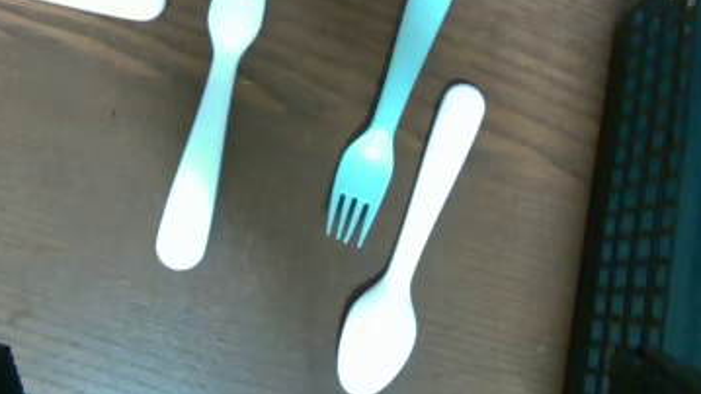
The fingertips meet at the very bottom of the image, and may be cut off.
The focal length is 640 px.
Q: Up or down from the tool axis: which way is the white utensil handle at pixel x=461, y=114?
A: down
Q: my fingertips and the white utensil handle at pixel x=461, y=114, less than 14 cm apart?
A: no
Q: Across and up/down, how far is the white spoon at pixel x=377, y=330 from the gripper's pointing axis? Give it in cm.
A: 3.3 cm right, then 13.0 cm down
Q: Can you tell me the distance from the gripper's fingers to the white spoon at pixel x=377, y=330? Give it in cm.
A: 20.6 cm
